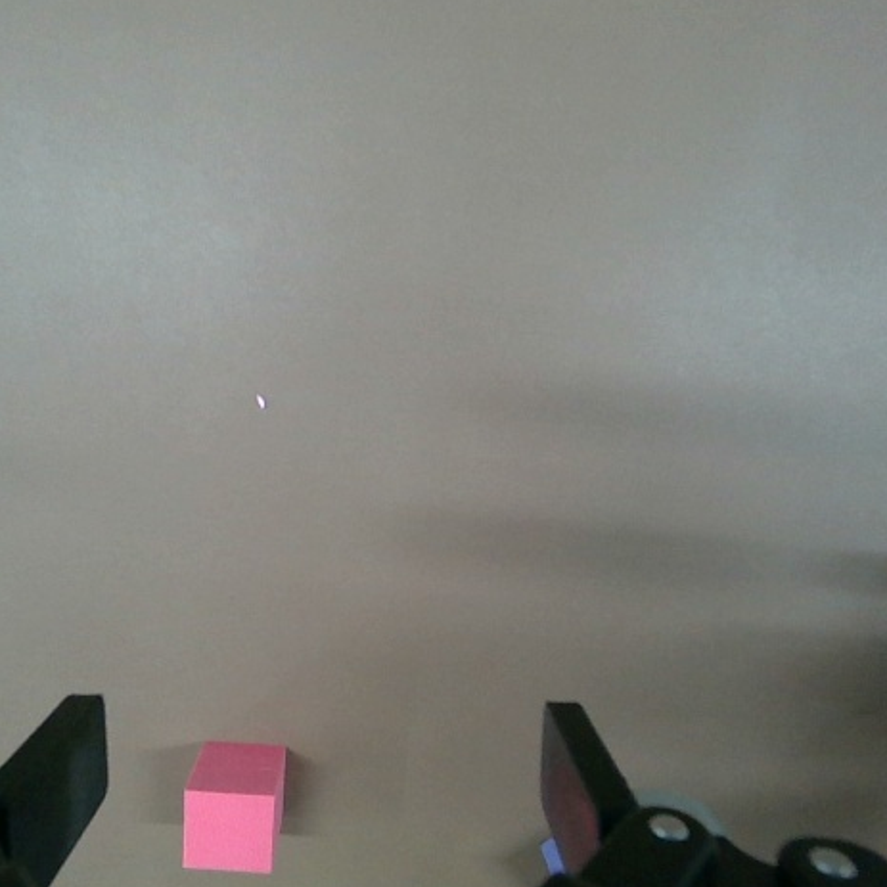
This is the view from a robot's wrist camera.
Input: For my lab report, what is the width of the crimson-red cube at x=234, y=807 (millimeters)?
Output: 66 mm
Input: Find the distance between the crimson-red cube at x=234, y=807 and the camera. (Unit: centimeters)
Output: 49.0 cm
